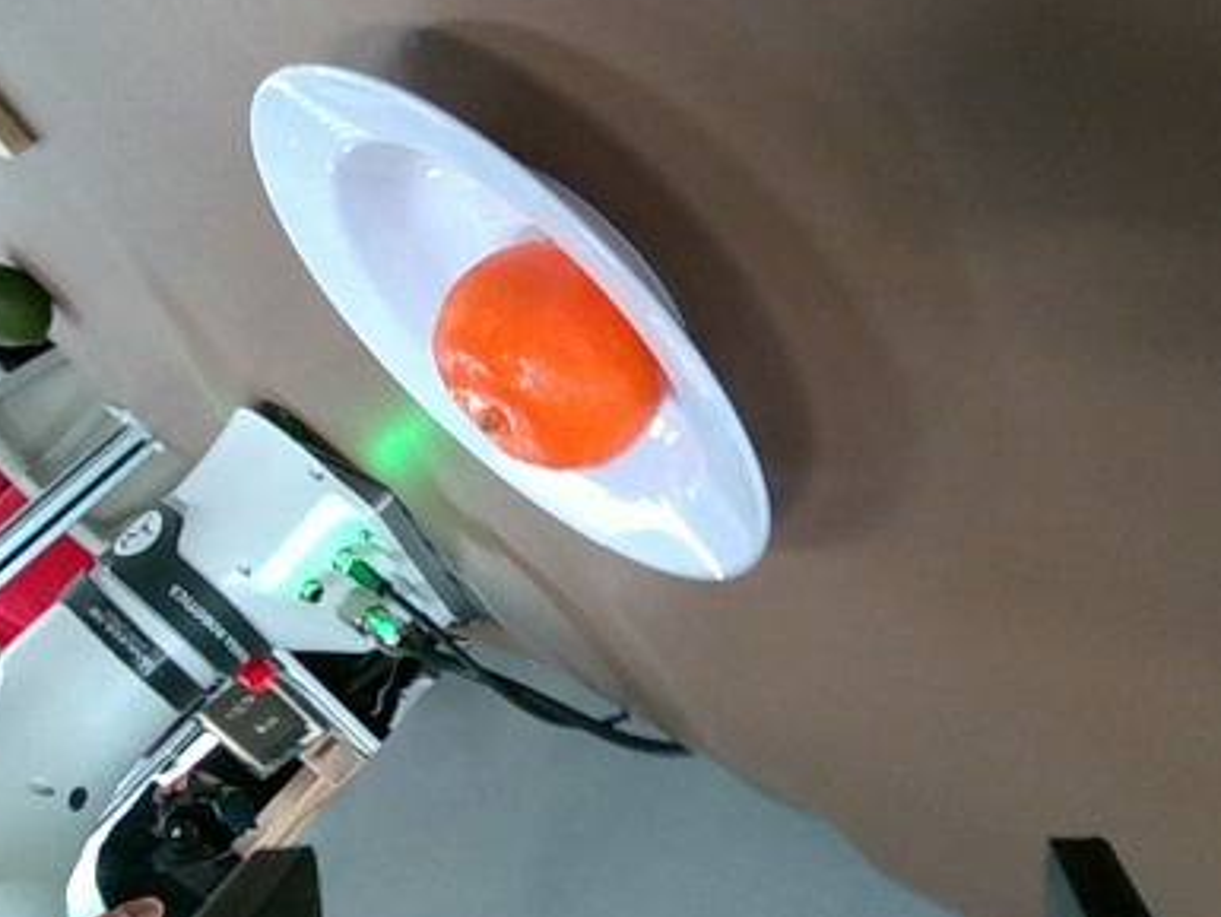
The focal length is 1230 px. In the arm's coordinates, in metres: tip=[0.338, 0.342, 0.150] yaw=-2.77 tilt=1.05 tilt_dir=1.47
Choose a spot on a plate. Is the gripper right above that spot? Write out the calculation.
Plate: pixel (363, 179)
Going straight down, the gripper lands at: (1203, 181)
Gap right in the image ≈ -0.249 m
Gap up in the image ≈ -0.133 m
Image right, in the arm's axes = (cos(yaw), sin(yaw)) = (cos(-2.77), sin(-2.77)) = (-0.932, -0.363)
Image up, in the arm's axes = (-sin(yaw), cos(yaw)) = (0.363, -0.932)
Move = gap right × image right + gap up × image up = -0.249 × (-0.932, -0.363) + (-0.133) × (0.363, -0.932) = (0.184, 0.214) m
Goal = tip + move = (0.338, 0.342) + (0.184, 0.214) = (0.522, 0.556) m
Length of the move = √(0.184² + 0.214²) = 0.282 m
Lined up (within 0.02 m)? 0.282 ≥ 0.02, so no
